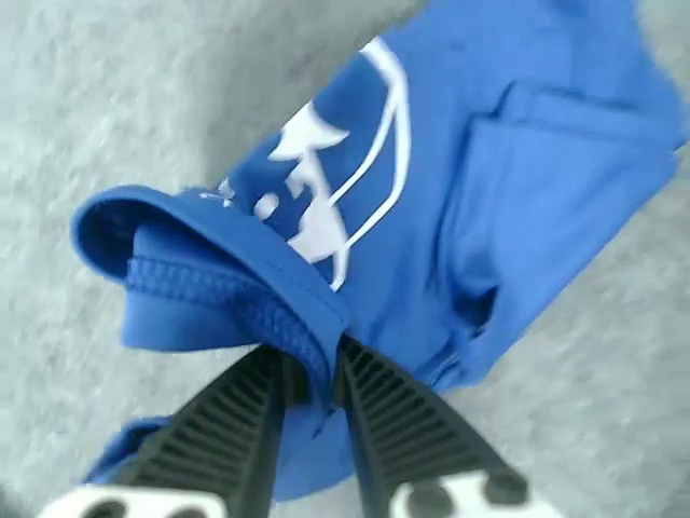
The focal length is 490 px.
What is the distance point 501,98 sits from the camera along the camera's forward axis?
0.698ft

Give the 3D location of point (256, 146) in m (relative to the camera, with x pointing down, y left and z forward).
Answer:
(-0.055, 0.042, 0.235)

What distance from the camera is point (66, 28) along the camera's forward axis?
23.9cm

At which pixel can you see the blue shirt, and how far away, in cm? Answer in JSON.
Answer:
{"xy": [519, 185], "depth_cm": 21.2}

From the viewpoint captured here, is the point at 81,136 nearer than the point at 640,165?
No

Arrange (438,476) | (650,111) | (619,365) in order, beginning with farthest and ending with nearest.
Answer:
(619,365)
(650,111)
(438,476)

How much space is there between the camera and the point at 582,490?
0.239 m

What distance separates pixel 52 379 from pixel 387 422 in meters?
0.224

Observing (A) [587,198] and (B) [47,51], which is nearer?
(A) [587,198]

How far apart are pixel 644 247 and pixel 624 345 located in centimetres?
4.8

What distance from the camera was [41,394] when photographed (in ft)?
0.826

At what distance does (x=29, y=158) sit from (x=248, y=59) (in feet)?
0.396

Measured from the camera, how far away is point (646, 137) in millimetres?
208

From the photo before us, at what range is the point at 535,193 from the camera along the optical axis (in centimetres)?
21.2

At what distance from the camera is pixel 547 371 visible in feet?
0.776

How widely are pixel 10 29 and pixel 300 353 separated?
241 millimetres

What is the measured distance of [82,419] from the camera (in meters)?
0.251

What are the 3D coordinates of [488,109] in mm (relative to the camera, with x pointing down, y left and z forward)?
(-66, -64, 214)
